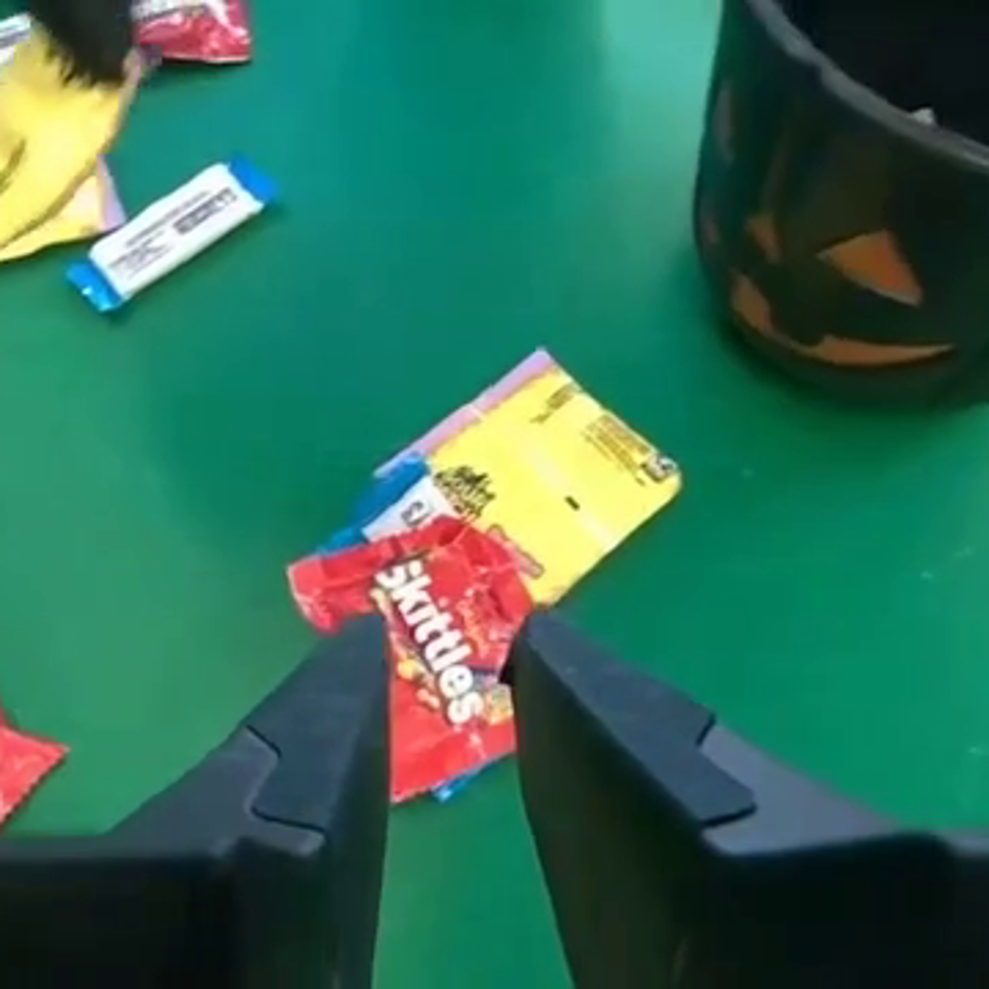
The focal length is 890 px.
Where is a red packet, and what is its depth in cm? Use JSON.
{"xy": [435, 575], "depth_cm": 29.0}
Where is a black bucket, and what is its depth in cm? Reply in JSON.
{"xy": [968, 177], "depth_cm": 20.2}
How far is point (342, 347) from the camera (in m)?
0.358
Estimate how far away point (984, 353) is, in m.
0.262
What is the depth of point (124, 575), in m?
0.326
